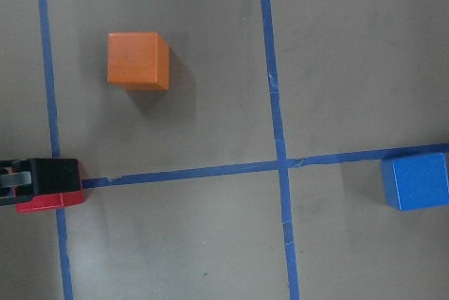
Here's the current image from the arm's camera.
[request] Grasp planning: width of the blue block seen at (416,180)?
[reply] 6.1 centimeters
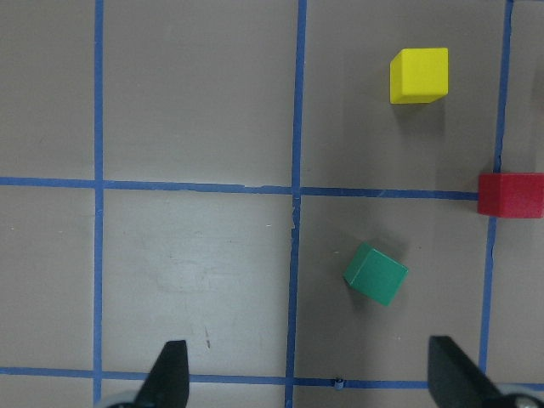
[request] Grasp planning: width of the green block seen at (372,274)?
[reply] 5.9 centimeters
